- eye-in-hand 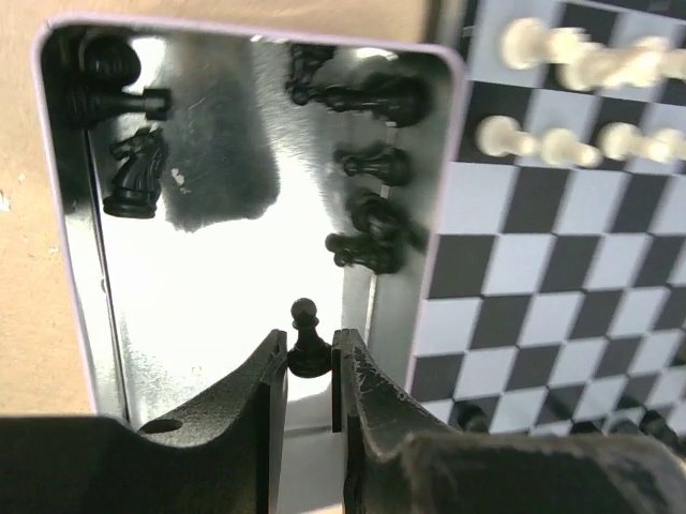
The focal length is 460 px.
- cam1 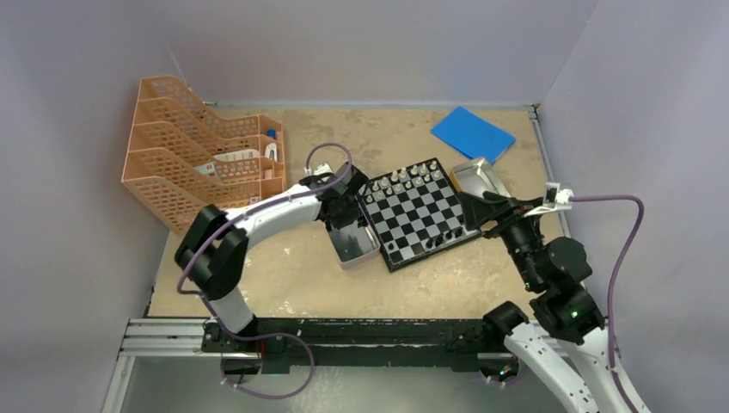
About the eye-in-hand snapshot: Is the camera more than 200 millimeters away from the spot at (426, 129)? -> no
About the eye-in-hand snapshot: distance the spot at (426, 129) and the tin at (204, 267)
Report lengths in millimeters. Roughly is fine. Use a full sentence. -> The estimated distance from the tin at (204, 267) to the spot at (426, 129) is 103 millimeters.
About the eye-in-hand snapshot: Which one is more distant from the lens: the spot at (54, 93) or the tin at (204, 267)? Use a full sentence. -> Comparing the tin at (204, 267) and the spot at (54, 93), the more distant object is the tin at (204, 267).
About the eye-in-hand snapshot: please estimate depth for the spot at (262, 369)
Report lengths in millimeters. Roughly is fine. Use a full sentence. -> The range from the camera to the spot at (262, 369) is 105 millimeters.
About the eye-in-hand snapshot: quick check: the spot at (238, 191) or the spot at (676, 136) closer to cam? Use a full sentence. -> Out of the spot at (238, 191) and the spot at (676, 136), closest to the camera is the spot at (238, 191).
